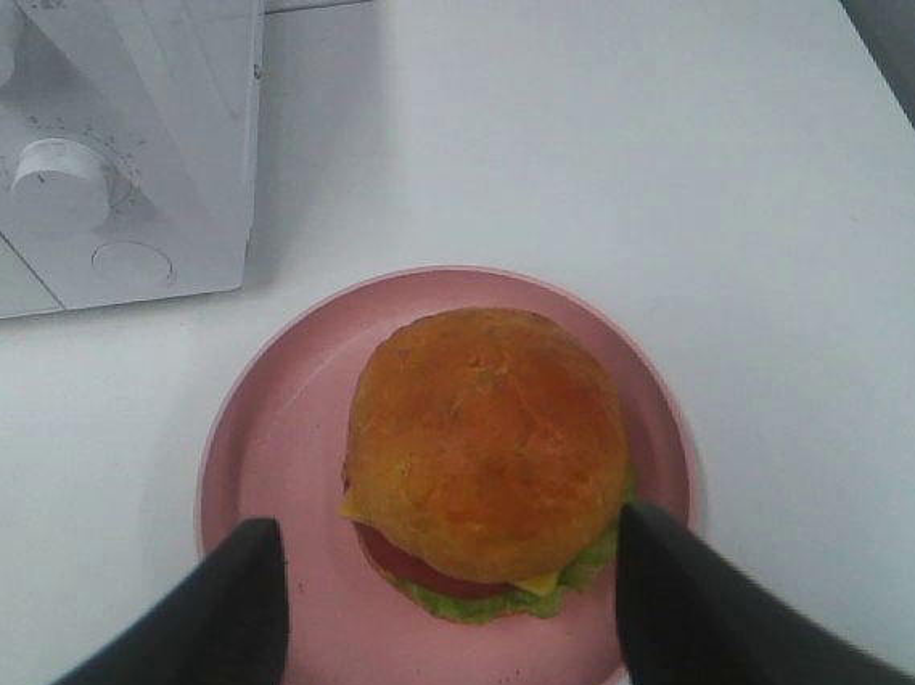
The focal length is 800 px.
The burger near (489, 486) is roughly 100 millimeters across.
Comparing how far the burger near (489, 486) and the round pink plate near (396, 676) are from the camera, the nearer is the burger.
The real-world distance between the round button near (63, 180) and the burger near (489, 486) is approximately 206 millimeters.
